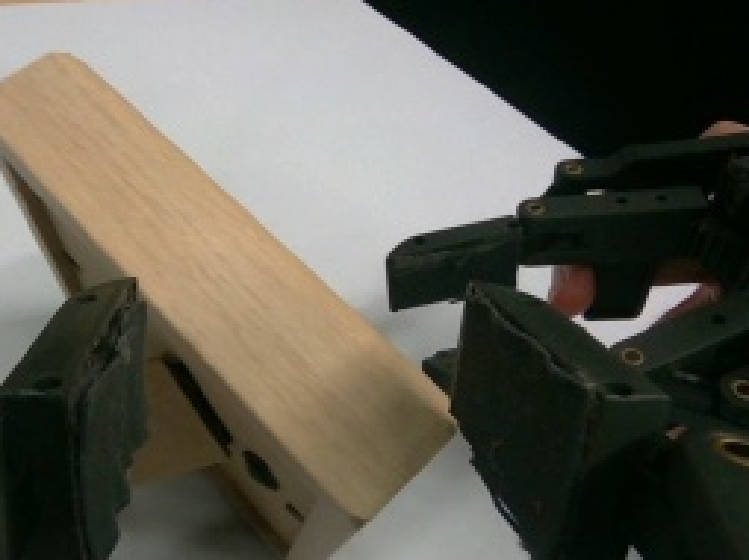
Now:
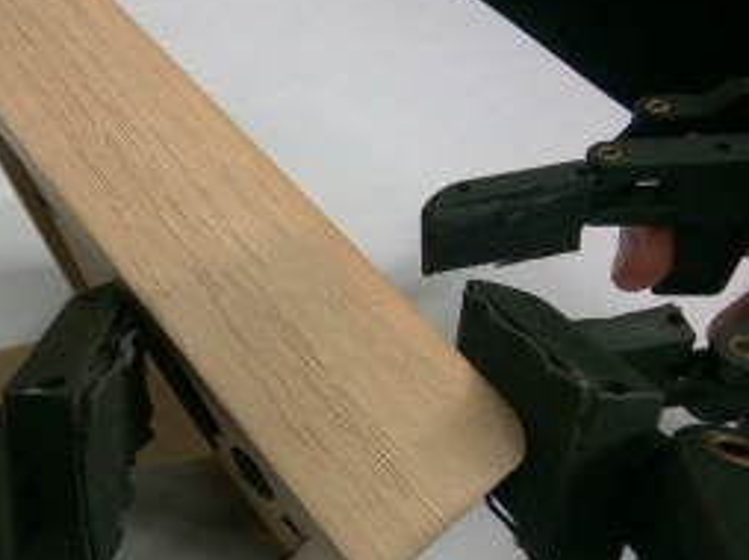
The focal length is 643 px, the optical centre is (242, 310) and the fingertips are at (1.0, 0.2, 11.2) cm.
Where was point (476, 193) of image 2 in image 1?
[430, 244]
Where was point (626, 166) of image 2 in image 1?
[548, 219]
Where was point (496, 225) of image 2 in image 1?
[447, 269]
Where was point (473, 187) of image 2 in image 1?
[427, 239]
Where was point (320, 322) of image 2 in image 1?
[309, 348]
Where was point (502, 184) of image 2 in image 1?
[452, 236]
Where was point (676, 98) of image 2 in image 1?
[587, 163]
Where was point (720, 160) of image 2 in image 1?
[620, 212]
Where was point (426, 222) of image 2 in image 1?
[390, 269]
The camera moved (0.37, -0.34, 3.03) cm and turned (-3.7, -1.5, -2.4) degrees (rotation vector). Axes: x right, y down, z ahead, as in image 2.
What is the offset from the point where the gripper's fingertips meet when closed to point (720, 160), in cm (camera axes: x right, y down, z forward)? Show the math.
In image 1: (620, 212)
Lens distortion: small
Without the rotation = (620, 212) rotated by (3.7, 1.5, 2.4) degrees = (652, 184)
Shift in x = 652 - 720 = -68 px
Pixels from centre = 652 - 242 = 410 px
Depth = (focal length · move right - pixels from centre · move ahead) / shift = (643 · 0.37 - 410 · 3.03) / (-68) = (237.91 - 1242.3) / (-68) = -1004.39 / (-68) = 14.8 cm
Right of the camera ≈ 11.2 cm
Down from the camera ≈ -3.5 cm
Offset = (right, down, depth) - fingertips = (11.2, -3.5, 14.8) - (1.0, 0.2, 11.2) = (10.2, -3.7, 3.6) cm
Would the fingertips close on that exact spot? no
